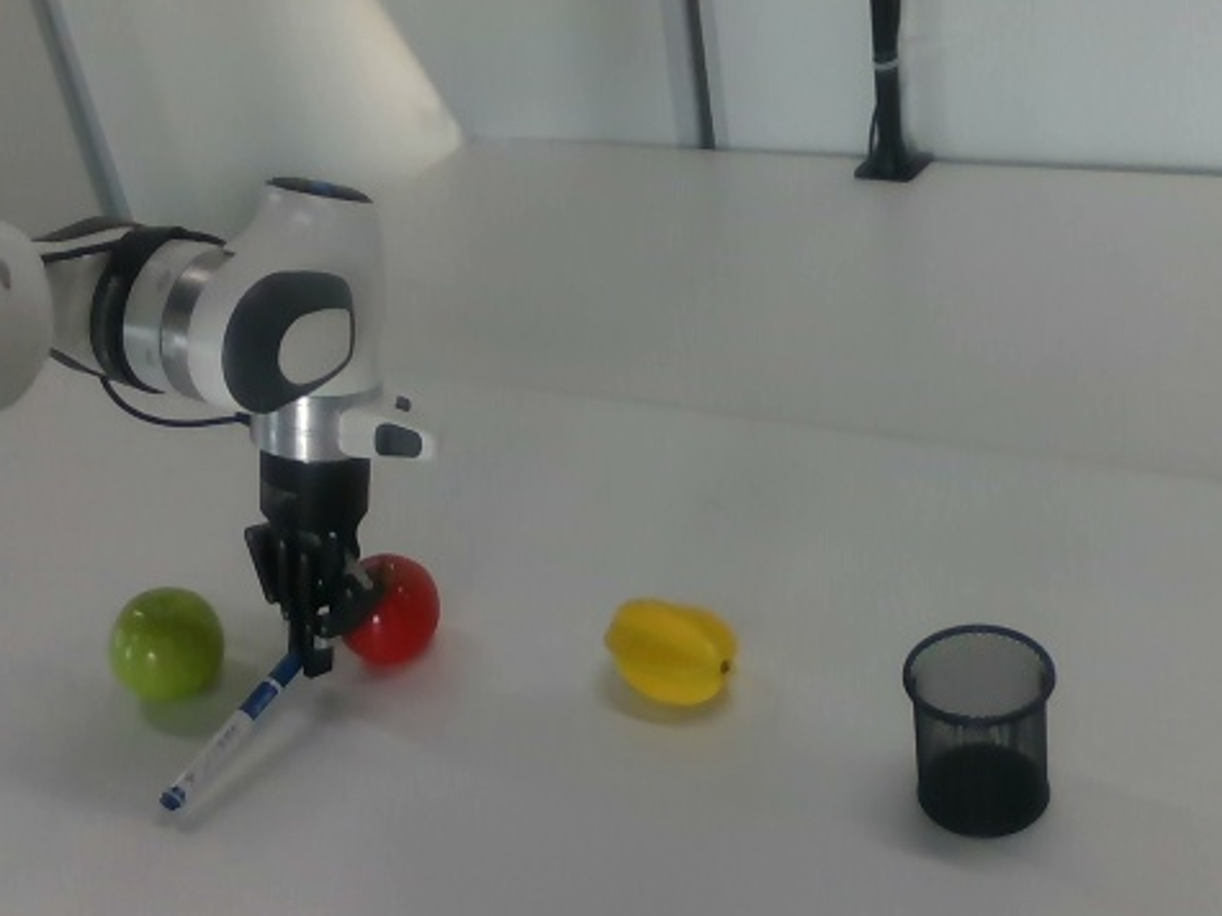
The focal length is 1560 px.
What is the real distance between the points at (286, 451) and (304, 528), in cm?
5.9
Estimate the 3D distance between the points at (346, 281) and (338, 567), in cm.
20.8
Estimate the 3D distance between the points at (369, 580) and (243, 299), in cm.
24.5
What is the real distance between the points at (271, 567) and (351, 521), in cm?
9.8
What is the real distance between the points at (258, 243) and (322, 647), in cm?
31.6
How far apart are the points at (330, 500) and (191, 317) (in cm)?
18.8
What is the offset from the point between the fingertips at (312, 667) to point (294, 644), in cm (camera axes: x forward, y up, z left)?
-1.0, 1.8, 1.1
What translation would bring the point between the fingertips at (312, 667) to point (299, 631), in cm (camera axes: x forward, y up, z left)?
-1.0, 2.8, 0.7
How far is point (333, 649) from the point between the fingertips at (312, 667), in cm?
3.0
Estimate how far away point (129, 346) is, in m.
0.949
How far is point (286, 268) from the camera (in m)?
0.956
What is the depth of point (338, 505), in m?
1.077
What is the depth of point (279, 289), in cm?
94.0
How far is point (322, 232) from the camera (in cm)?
98.6
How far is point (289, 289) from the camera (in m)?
0.945
